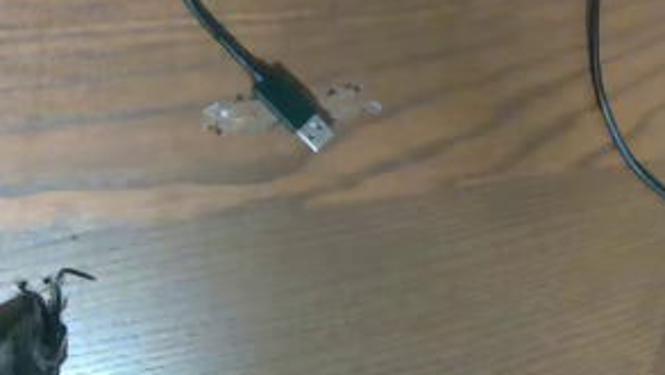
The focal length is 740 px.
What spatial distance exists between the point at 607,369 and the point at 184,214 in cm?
23.8

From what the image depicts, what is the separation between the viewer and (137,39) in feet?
1.056

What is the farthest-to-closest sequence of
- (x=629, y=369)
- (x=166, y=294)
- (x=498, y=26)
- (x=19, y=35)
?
(x=629, y=369), (x=498, y=26), (x=166, y=294), (x=19, y=35)

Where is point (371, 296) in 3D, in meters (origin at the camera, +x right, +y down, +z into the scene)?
(0.020, 0.051, 0.361)

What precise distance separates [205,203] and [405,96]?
10.5 centimetres

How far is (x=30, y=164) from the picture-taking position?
0.318m

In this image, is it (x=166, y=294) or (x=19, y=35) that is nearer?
(x=19, y=35)

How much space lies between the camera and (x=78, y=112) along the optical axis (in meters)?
0.320

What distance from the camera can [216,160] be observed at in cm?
33.6

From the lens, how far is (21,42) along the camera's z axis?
0.311m

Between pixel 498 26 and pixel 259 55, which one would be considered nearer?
pixel 259 55

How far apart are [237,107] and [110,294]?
0.314 feet

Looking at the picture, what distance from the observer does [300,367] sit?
1.168 ft

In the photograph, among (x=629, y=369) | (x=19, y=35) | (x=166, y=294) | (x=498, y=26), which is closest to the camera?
(x=19, y=35)

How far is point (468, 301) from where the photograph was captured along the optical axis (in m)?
0.373

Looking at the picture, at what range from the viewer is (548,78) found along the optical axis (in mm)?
371

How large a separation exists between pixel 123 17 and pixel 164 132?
0.172ft

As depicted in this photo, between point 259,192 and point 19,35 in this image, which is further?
point 259,192

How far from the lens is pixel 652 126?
39.0 centimetres

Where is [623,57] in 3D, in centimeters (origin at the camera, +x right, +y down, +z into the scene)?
(15.7, -7.0, 38.0)

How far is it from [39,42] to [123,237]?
0.089 m

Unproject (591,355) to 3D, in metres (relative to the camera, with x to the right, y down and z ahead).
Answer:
(0.139, 0.090, 0.394)

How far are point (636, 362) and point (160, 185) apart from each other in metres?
0.270
